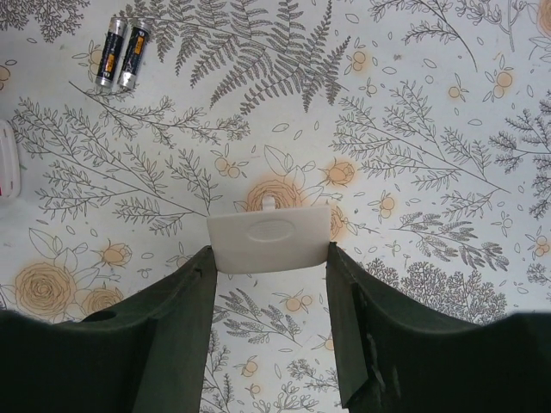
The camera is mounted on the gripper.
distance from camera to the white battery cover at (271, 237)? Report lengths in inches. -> The white battery cover at (271, 237) appears at a camera distance of 5.7 in.
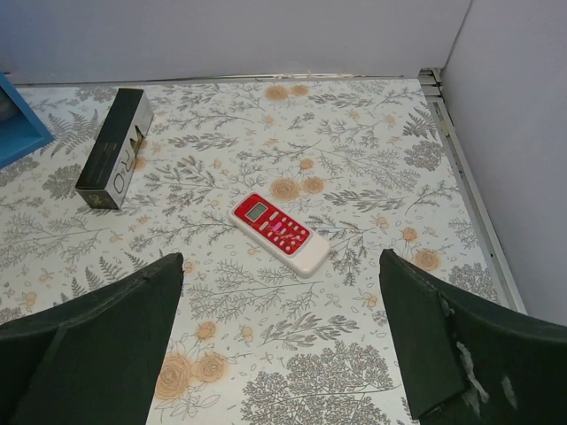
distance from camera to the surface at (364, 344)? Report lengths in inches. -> The surface at (364, 344) appears at a camera distance of 14.7 in.
